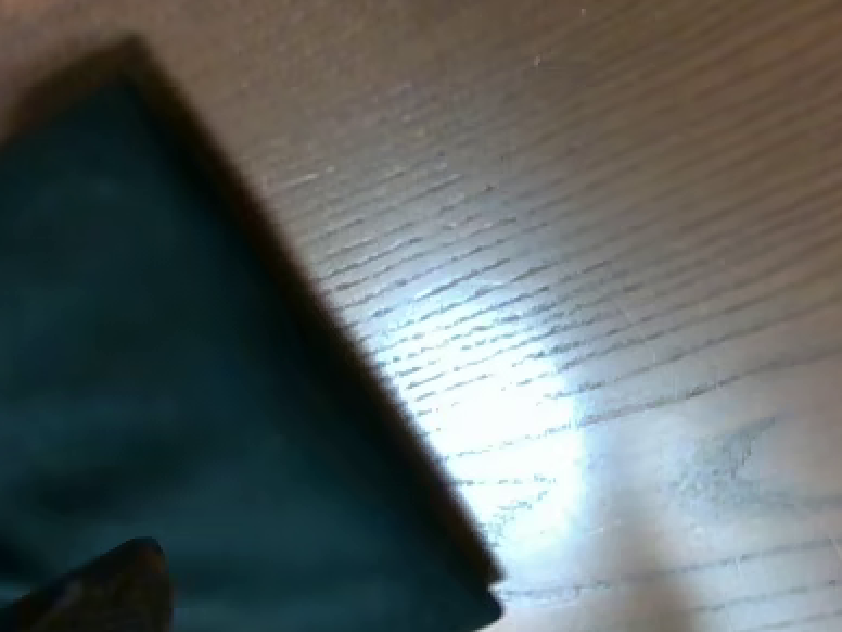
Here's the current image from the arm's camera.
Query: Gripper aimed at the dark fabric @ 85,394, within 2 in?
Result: no
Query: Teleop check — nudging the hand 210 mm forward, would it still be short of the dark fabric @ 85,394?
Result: no
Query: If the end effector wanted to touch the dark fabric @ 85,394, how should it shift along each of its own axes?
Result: 5.1 in left, 1.3 in down, 4.5 in forward
